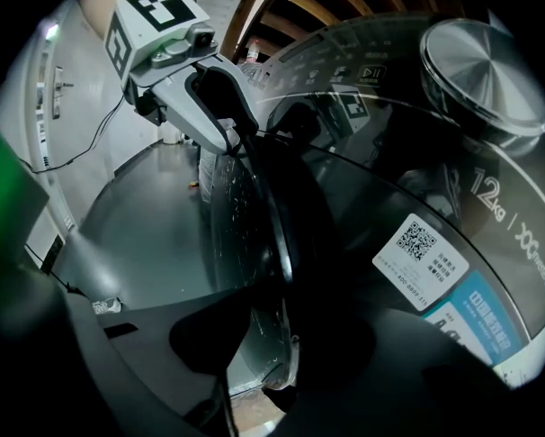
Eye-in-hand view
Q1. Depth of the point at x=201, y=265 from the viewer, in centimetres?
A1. ~69.5 cm

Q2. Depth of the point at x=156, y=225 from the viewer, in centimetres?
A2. ~80.8 cm

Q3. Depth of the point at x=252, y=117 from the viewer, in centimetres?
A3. ~14.7 cm

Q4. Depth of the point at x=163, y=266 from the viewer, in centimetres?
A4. ~61.4 cm

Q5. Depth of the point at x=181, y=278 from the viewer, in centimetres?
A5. ~59.9 cm

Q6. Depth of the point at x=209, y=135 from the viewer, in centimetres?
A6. ~11.6 cm

